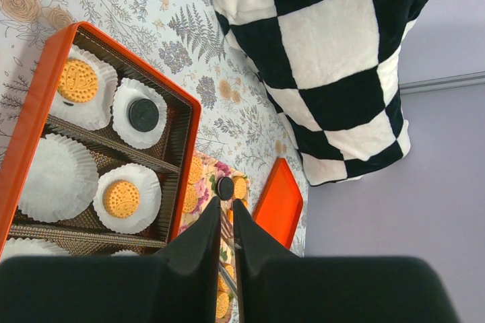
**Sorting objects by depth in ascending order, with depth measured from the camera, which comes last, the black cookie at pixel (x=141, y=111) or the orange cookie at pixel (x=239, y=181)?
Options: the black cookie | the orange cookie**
the orange cookie

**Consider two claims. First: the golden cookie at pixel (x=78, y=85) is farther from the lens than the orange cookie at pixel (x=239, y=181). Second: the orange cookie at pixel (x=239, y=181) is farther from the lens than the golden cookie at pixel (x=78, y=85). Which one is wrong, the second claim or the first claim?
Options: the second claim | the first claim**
the first claim

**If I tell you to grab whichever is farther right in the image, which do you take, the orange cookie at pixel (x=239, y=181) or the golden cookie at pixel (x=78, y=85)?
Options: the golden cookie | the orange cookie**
the orange cookie

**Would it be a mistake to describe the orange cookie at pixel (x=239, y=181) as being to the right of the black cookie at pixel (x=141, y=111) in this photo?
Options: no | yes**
no

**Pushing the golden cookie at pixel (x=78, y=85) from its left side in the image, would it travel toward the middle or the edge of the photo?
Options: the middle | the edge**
the middle

